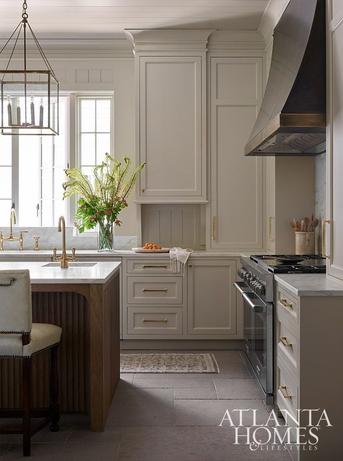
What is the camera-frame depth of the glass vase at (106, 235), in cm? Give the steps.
Opposite edges: (106, 219), (105, 251)
Real size across the view ≈ 29.5 cm
Apparent size = √((106 - 105)² + (251 - 219)²) = 32 px
Focal length ≈ 490 px
Distance = focal length · real size / apparent size = 490 · 29.5 / 32 = 451.7 cm
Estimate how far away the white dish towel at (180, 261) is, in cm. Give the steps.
Opposite edges: (181, 248), (181, 274)
Real size across the view ≈ 24.1 cm
Apparent size = 274 - 248 = 26 px
Distance = focal length · real size / apparent size = 490 · 24.1 / 26 = 454.2 cm
